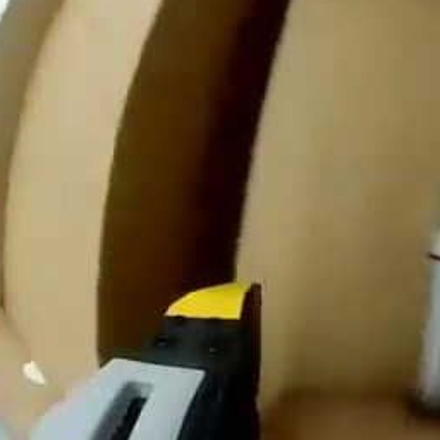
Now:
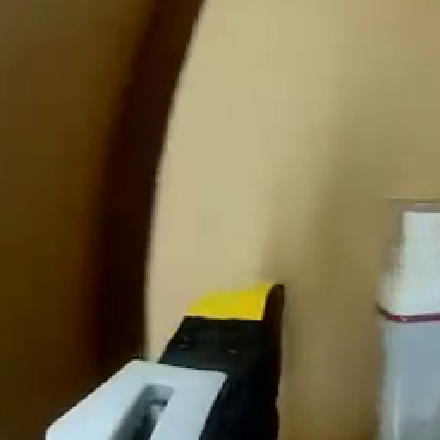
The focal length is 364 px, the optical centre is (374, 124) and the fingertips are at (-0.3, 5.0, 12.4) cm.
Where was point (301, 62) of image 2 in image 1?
[363, 75]
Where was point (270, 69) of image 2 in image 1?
[340, 81]
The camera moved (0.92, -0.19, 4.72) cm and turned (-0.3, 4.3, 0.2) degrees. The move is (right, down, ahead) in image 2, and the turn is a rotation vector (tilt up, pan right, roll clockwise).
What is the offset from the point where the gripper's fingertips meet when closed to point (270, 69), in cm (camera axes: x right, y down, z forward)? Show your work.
Match in image 1: (340, 81)
Lens distortion: too large to triangulate
Depth by eye ≈ 13.9 cm
Right of the camera ≈ -4.1 cm
Down from the camera ≈ -2.2 cm
Offset = (right, down, depth) − fingertips = (-4.1, -2.2, 13.9) − (-0.3, 5.0, 12.4) = (-3.8, -7.2, 1.5) cm
If I closed now, would that point be between the fingertips? no
